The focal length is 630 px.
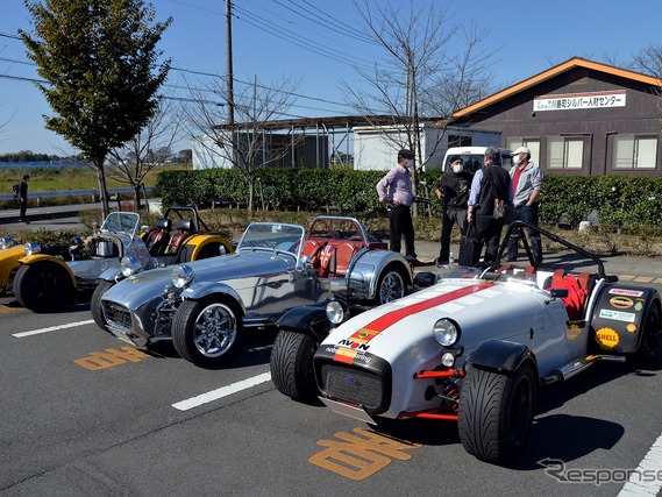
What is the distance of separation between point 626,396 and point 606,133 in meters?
20.0

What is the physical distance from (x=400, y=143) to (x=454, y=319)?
13123 millimetres

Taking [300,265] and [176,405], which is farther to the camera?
[300,265]

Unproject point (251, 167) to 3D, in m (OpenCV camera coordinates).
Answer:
(-2.39, -2.46, 18.98)

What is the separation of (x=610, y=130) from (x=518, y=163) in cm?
1465

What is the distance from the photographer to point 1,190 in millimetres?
31931

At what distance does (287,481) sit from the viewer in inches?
153

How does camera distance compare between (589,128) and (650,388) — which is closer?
(650,388)

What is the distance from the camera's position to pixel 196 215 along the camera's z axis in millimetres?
10070

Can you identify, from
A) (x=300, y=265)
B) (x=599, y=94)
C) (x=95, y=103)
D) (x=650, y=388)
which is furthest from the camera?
(x=599, y=94)

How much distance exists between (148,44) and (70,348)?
7.67 m

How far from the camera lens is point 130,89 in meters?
12.4

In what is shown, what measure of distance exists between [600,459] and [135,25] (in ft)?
37.8

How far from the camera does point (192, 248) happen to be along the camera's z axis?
9.10 m

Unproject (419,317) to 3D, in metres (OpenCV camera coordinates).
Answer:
(0.64, 0.50, 4.59)

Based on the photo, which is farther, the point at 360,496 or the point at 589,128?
the point at 589,128

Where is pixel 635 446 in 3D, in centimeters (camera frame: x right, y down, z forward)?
(209, 135, 437)

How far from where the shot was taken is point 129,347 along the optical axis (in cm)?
699

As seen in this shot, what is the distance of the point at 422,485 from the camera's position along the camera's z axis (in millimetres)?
3822

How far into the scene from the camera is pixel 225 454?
4.29m

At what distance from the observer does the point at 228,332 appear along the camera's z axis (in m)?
6.35

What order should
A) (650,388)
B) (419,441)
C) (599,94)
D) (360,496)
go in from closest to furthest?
1. (360,496)
2. (419,441)
3. (650,388)
4. (599,94)

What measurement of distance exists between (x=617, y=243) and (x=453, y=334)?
8.92 m
